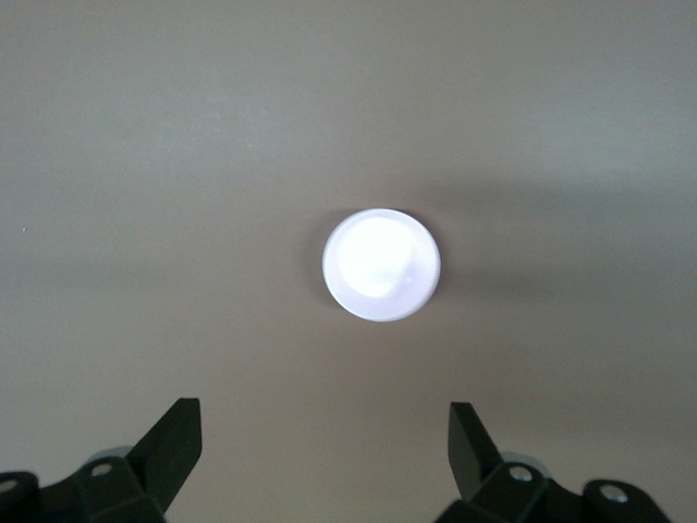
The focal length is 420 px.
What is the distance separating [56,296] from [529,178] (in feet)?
1.878

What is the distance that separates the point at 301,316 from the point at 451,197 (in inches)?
8.73

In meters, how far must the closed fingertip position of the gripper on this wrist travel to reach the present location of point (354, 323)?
0.342

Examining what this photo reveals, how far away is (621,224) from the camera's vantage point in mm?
468

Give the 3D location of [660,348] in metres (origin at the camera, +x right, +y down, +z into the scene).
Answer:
(0.369, 0.098, 0.500)

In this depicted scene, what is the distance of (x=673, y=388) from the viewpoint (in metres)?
0.511

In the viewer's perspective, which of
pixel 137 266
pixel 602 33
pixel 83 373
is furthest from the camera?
pixel 83 373

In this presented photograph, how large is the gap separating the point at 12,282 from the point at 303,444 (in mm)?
409

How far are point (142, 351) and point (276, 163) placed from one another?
0.288 meters

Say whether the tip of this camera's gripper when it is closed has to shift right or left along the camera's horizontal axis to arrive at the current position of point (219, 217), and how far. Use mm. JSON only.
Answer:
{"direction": "left", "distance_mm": 140}

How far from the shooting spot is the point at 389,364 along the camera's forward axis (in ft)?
1.696

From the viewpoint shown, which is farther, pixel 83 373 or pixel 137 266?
pixel 83 373

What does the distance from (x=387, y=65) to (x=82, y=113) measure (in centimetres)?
33.5

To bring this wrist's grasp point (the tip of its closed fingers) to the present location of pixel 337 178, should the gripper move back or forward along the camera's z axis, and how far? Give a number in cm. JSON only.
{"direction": "forward", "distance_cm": 30.2}

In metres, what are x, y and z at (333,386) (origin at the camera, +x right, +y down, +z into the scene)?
(-0.023, 0.149, 0.526)

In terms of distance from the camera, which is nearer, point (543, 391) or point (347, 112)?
point (347, 112)

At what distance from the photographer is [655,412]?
0.518 metres

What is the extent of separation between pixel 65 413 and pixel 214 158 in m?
0.392

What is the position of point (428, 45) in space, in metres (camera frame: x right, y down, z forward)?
(0.079, -0.227, 0.431)

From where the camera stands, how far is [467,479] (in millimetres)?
125

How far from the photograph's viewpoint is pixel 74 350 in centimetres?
52.6

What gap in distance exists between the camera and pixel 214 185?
47.2 cm

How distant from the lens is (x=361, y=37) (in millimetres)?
431

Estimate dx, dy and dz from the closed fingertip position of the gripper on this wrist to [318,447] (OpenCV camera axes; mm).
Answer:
(-33, 173, 382)

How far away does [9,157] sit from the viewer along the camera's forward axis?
47.0cm

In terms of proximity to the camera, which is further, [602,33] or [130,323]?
[130,323]

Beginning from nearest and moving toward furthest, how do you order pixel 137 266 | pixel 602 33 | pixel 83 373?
pixel 602 33, pixel 137 266, pixel 83 373
